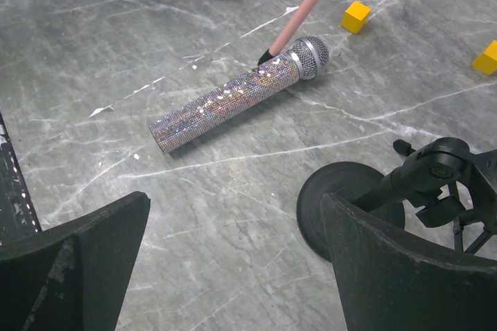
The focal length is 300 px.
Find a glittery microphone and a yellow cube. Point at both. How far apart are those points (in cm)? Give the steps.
Glittery microphone: at (300, 63), depth ≈ 35.4 cm
Yellow cube: at (493, 57), depth ≈ 36.1 cm
Gap across the image ≈ 23.6 cm
Depth gap = 36.1 - 35.4 = 0.7 cm
Straight-line distance = sqrt(gap across the image^2 + depth gap^2) = sqrt(23.6^2 + 0.7^2) = 23.6 cm
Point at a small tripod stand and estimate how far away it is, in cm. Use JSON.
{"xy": [440, 165], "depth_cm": 15.9}
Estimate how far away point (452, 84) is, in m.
0.380
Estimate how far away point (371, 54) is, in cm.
40.1
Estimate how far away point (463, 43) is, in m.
0.399
